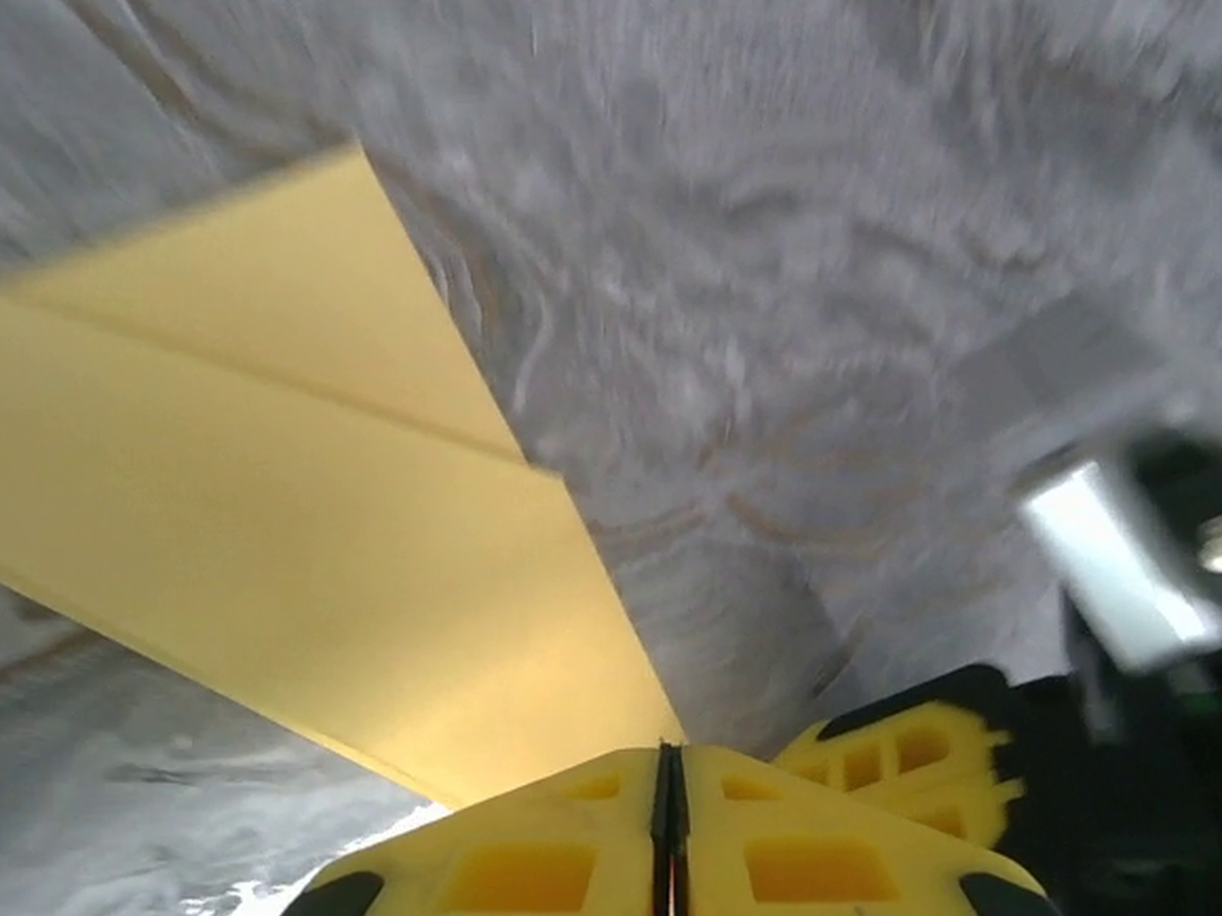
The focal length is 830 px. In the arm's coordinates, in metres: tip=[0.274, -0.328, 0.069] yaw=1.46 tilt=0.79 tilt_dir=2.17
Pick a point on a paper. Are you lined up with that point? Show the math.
Paper: at (290, 499)
Spot straight below the gripper: (472, 703)
Gap right in the picture ≈ -0.030 m
Gap up in the picture ≈ 0.033 m
Picture right, in the arm's axes = (cos(yaw), sin(yaw)) = (cos(1.46), sin(1.46)) = (0.111, 0.994)
Picture up, in the arm's axes = (-sin(yaw), cos(yaw)) = (-0.994, 0.111)
Move = gap right × picture right + gap up × picture up = -0.030 × (0.111, 0.994) + 0.033 × (-0.994, 0.111) = (-0.036, -0.026) m
Goal = tip + move = (0.274, -0.328) + (-0.036, -0.026) = (0.238, -0.354) m
Distance to move = √((-0.036)² + (-0.026)²) = 0.044 m
Lined up (within 0.02 m)? 0.044 ≥ 0.02, so no
